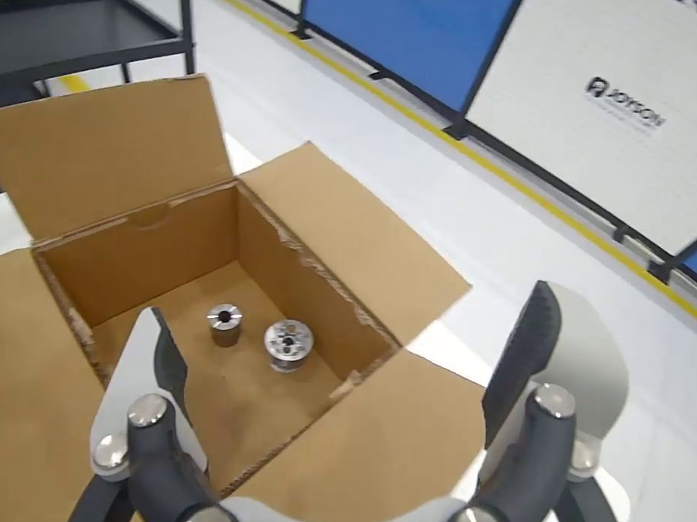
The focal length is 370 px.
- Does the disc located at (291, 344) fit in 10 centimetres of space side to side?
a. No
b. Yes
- b
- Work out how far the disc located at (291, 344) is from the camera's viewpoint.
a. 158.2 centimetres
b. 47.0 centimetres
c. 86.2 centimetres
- b
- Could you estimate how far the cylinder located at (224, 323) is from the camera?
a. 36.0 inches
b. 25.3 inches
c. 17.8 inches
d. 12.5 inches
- c
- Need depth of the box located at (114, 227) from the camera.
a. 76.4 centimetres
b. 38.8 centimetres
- b
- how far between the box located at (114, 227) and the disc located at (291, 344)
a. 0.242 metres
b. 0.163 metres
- a
